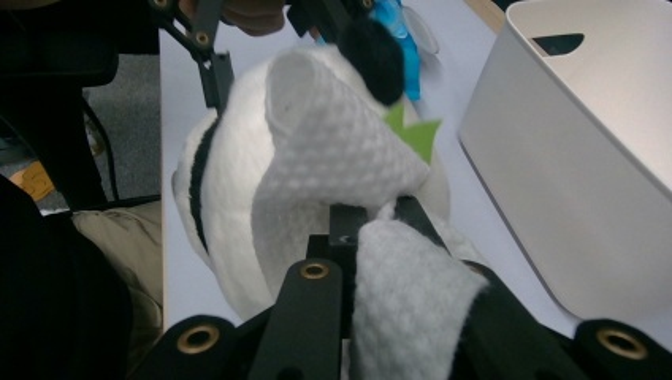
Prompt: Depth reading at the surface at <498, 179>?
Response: 338 millimetres

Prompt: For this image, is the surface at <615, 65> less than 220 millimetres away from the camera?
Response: No

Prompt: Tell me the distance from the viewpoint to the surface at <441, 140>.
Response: 405 millimetres

